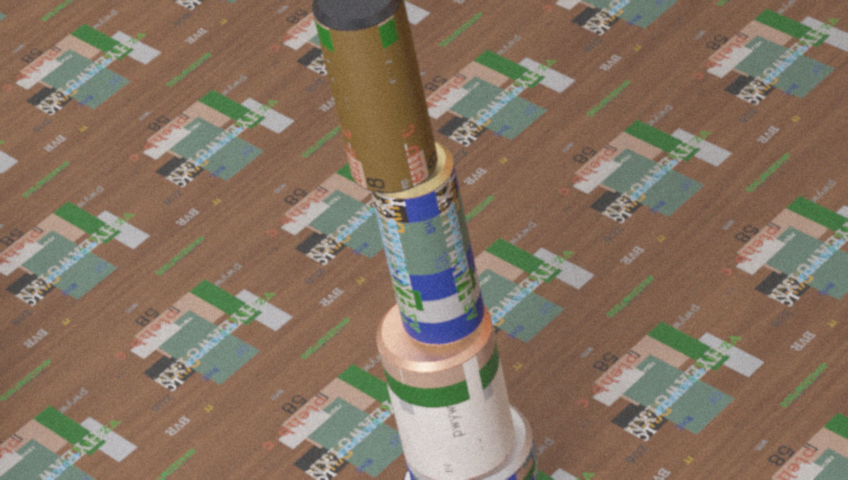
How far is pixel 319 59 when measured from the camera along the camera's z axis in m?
2.44

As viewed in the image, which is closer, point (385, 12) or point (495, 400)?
point (385, 12)

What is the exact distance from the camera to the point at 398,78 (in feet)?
5.78

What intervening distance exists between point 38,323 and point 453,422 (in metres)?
0.45

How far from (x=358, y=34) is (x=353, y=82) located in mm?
37

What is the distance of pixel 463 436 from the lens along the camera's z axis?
6.373ft

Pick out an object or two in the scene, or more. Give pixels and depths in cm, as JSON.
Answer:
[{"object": "can", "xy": [377, 92], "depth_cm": 176.2}]

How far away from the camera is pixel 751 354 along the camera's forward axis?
211.4cm

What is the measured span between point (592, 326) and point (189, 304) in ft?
1.00

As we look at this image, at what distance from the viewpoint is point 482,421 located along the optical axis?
6.372 feet

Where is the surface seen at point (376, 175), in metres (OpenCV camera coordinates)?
(-0.028, -0.038, 1.807)

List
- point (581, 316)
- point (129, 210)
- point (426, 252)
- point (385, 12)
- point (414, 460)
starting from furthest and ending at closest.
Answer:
1. point (129, 210)
2. point (581, 316)
3. point (414, 460)
4. point (426, 252)
5. point (385, 12)

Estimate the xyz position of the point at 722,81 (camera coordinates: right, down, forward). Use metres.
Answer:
(0.229, -0.121, 2.333)

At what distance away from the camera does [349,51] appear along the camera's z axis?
1742 millimetres

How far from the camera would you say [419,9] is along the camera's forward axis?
2461mm

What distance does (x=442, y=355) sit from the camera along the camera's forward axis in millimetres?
1905

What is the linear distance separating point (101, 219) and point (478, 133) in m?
0.30

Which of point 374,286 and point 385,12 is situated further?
point 374,286
